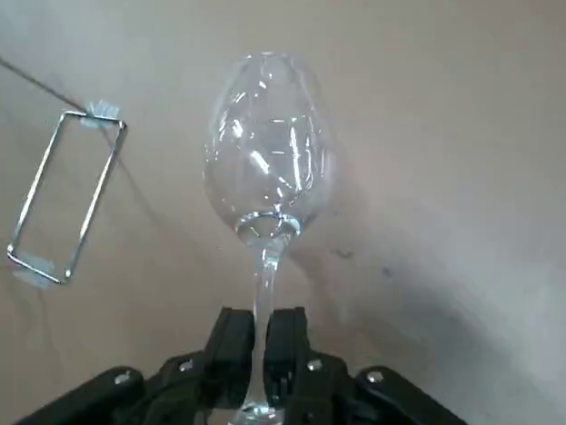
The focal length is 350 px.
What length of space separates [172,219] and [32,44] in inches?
16.41

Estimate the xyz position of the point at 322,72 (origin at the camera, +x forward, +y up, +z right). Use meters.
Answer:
(0.327, 0.131, 0.036)

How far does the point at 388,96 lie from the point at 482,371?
0.218 meters

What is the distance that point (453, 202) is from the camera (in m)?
0.257

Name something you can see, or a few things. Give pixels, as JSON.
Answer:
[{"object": "bowl", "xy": [267, 166]}]

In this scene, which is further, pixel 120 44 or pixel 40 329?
pixel 120 44

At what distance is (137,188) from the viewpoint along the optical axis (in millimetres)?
382

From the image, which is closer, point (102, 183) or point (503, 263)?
point (503, 263)

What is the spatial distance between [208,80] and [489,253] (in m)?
0.314

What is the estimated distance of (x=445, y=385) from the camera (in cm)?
23.2

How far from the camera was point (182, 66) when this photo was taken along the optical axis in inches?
15.75

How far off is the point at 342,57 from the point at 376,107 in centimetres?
6.4

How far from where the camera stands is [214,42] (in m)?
0.390

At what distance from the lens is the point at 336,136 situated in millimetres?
306

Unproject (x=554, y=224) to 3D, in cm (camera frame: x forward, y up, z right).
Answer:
(23.0, -0.8, 18.1)

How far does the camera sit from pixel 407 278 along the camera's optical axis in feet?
0.845

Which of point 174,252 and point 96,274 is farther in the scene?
point 96,274

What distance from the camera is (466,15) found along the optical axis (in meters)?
0.286
